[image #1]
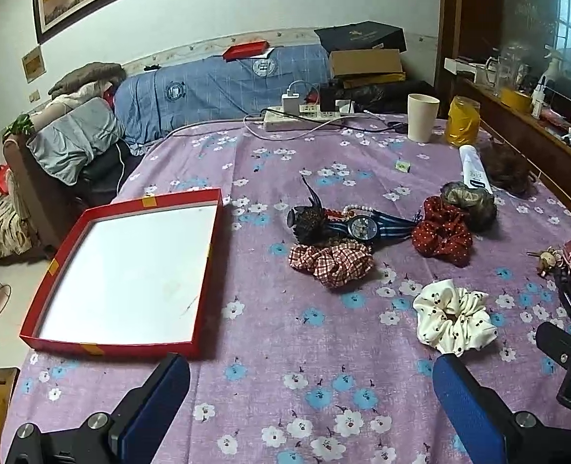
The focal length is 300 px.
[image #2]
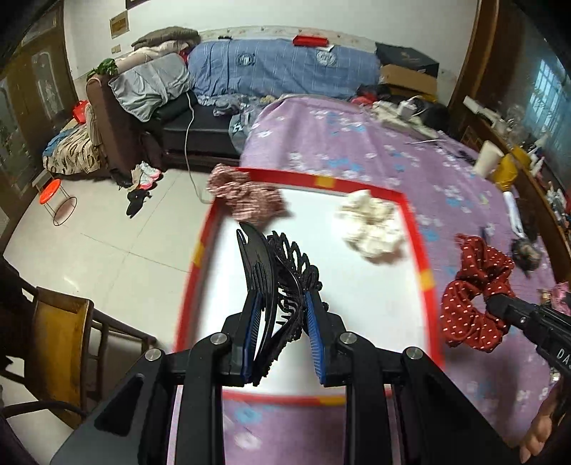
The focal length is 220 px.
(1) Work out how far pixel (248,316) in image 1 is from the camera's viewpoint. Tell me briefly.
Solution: Somewhere near 12.0 inches.
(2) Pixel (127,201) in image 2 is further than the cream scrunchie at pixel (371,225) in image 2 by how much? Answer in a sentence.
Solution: Pixel (127,201) in image 2 sits 40.3 inches further back.
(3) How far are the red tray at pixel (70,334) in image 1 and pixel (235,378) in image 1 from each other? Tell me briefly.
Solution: Somewhere around 8.9 inches.
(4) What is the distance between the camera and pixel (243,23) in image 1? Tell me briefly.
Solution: 62.4 inches from the camera.
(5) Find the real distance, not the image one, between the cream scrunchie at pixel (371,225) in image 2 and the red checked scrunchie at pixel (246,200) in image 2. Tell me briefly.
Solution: Somewhere around 5.7 inches.
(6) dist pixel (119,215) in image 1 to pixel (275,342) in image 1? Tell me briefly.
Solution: Just about 14.2 inches.
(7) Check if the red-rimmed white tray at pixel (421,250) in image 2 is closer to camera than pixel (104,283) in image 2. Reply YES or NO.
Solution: YES
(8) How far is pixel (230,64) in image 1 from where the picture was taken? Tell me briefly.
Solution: Roughly 61.4 inches from the viewpoint.
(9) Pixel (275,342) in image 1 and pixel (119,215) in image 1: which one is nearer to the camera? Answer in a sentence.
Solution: Pixel (275,342) in image 1 is closer to the camera.
